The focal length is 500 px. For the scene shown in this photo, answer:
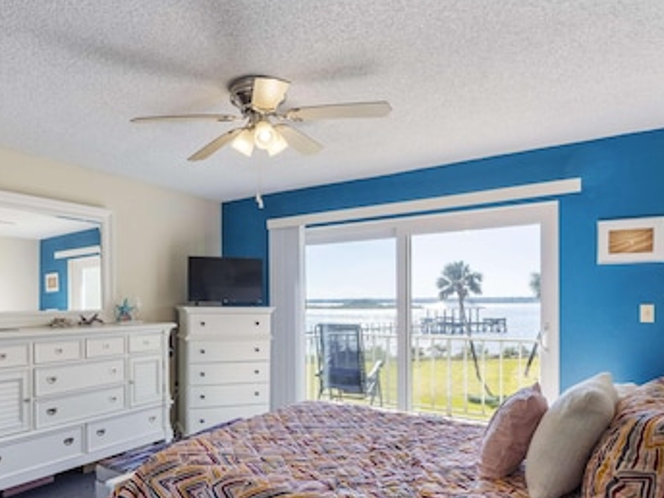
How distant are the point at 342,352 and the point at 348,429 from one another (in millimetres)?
2262

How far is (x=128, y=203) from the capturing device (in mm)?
4151

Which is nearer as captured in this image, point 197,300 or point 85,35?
point 85,35

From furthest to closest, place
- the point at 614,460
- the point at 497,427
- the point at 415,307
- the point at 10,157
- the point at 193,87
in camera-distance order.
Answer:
the point at 415,307, the point at 10,157, the point at 193,87, the point at 497,427, the point at 614,460

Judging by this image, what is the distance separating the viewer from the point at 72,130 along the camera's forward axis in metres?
2.96

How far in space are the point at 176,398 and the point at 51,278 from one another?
5.35 feet

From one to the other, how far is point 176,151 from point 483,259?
8.07 feet

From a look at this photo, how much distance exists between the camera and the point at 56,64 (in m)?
2.16

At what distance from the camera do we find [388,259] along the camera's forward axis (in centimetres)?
444

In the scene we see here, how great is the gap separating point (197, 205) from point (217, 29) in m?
3.14

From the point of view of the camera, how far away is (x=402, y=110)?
2924mm

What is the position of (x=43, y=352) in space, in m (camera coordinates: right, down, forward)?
(-1.88, 0.67, 2.95)

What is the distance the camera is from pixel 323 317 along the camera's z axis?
478 cm

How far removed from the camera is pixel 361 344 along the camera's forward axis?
4.63m

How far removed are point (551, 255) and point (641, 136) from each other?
887mm

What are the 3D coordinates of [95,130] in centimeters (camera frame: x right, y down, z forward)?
(-147, -72, 298)

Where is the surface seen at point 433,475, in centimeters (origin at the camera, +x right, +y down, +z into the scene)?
(37, 87, 188)

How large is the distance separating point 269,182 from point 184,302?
1.43 metres

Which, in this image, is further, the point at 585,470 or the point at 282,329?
the point at 282,329

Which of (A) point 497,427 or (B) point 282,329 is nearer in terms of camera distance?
(A) point 497,427

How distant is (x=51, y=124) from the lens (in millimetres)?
2858

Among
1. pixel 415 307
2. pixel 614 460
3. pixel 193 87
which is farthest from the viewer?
pixel 415 307

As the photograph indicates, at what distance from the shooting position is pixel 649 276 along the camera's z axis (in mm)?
3428
